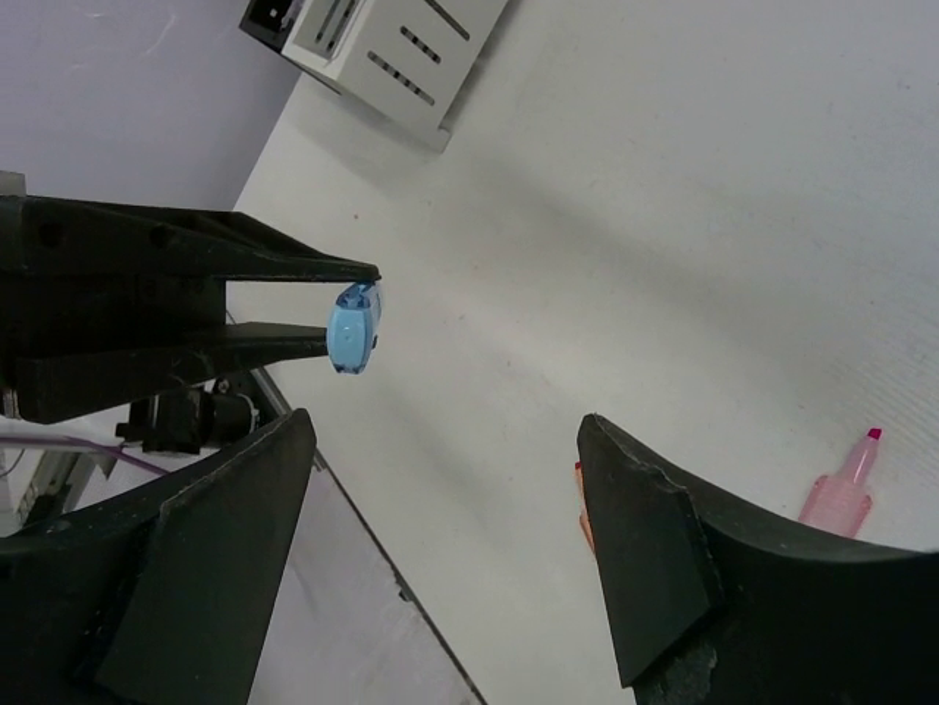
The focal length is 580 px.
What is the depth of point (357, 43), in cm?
44.4
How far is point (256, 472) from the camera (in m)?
0.11
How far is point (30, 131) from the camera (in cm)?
64.4
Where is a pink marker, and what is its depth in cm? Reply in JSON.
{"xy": [839, 503], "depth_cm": 29.7}
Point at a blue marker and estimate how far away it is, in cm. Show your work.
Pixel: (357, 315)
Opposite edges: (328, 323), (376, 331)
Size in pixels = √((376 − 328)² + (331 − 323)²) = 49 px
Physical size ≈ 1.5 cm
Depth = focal length × physical size ÷ size in pixels = 580 × 1.5 ÷ 49 = 17.8 cm
